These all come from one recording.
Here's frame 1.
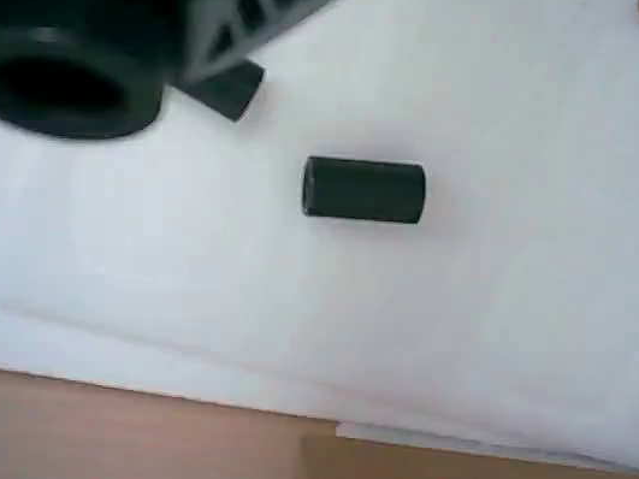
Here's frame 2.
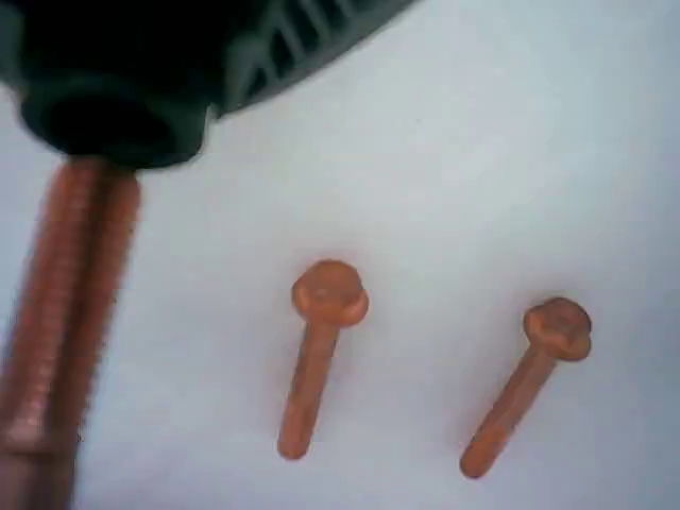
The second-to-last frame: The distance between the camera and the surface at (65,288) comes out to 46 millimetres.
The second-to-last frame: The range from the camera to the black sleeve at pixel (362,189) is 44 millimetres.
